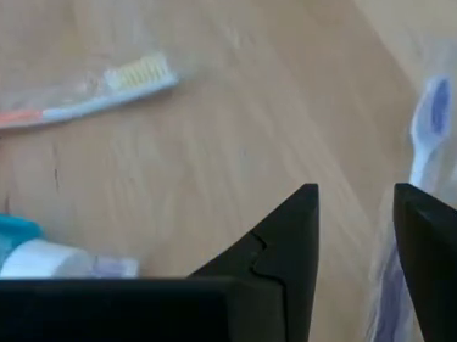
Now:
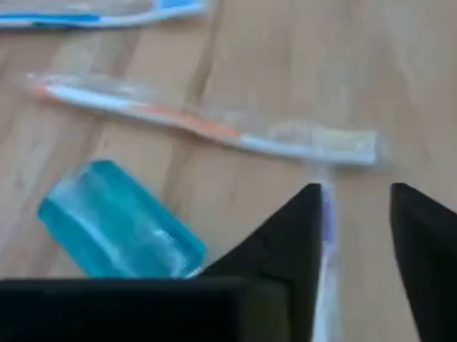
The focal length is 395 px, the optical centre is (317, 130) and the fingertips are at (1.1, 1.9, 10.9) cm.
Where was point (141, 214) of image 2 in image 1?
out of view
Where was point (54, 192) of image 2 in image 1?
out of view
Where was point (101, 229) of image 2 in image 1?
out of view
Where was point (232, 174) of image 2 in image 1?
[49, 152]
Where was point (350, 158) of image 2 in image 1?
[152, 87]
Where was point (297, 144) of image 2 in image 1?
[100, 95]
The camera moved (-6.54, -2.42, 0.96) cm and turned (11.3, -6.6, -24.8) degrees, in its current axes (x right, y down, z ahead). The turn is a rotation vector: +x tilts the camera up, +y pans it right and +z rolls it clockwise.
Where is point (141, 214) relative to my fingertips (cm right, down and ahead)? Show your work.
Same point in image 1: out of view, so can't triangulate
Estimated depth: about 15.6 cm
Right of the camera = (x - centre x) * depth / focal length = (141 - 317) * 15.6 / 395 = -7.0 cm
Down from the camera = (y - centre y) * depth / focal length = (214 - 130) * 15.6 / 395 = 3.3 cm
Offset = (right, down, depth) - fingertips = (-7.0, 3.3, 15.6) - (1.1, 1.9, 10.9) = (-8.1, 1.4, 4.7) cm
Between the fingers? no
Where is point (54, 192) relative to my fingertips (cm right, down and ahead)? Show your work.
Same point in image 1: out of view, so can't triangulate
Estimated depth: about 15.7 cm
Right of the camera: about -10.6 cm
Down from the camera: about 2.5 cm
Offset = (right, down, depth) - fingertips = (-10.6, 2.5, 15.7) - (1.1, 1.9, 10.9) = (-11.7, 0.6, 4.8) cm
Between the fingers? no
